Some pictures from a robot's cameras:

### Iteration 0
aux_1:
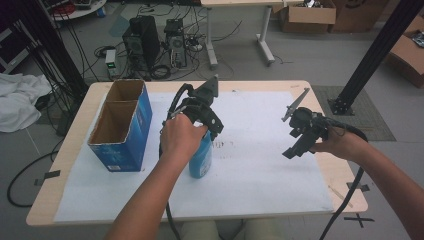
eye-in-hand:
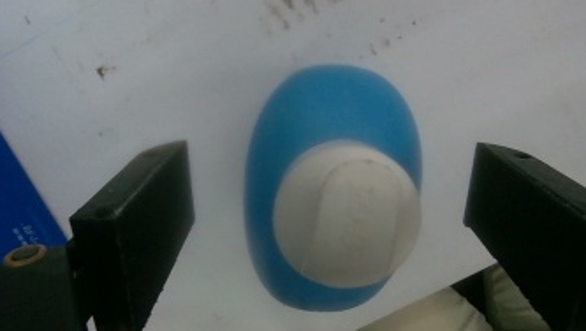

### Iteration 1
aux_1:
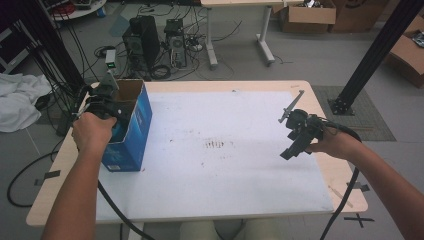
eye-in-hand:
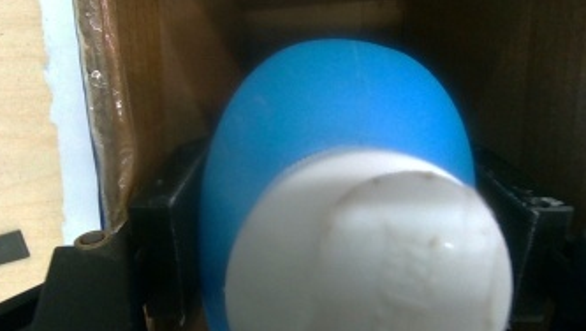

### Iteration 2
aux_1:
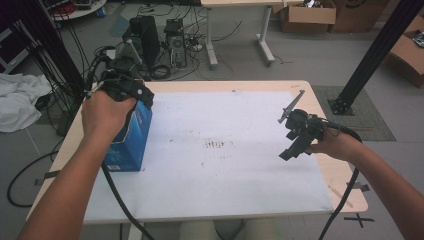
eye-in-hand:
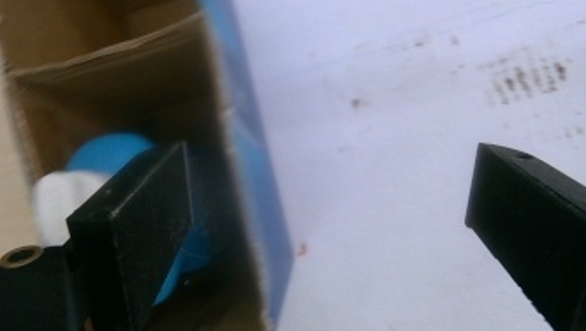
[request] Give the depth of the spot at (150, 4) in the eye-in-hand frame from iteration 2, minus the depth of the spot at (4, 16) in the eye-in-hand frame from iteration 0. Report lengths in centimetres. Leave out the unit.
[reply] 8.3
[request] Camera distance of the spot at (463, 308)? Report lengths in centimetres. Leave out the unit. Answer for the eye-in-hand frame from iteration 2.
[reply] 33.0
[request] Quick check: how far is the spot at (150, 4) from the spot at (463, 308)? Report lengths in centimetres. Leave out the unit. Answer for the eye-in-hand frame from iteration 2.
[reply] 38.0
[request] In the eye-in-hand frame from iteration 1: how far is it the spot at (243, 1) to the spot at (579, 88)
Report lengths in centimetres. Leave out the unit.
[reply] 15.6
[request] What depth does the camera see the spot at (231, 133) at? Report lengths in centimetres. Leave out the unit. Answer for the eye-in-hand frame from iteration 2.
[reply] 17.2
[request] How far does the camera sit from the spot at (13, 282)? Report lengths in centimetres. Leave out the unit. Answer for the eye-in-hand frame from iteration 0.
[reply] 6.5
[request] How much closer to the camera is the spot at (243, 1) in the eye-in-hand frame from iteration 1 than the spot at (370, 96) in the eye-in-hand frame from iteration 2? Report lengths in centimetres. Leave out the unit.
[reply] 14.2
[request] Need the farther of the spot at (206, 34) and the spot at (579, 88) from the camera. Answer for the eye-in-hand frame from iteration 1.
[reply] spot at (206, 34)
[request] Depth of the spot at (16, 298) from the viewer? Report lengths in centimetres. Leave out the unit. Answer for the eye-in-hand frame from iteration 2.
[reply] 5.6
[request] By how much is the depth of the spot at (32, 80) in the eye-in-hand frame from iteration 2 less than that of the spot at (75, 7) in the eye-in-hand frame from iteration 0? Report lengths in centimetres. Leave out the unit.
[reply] 6.4
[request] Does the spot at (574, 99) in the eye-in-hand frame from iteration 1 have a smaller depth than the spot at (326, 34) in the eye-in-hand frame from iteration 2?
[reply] Yes
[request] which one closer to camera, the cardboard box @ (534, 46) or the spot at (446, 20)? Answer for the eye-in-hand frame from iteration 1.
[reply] cardboard box @ (534, 46)
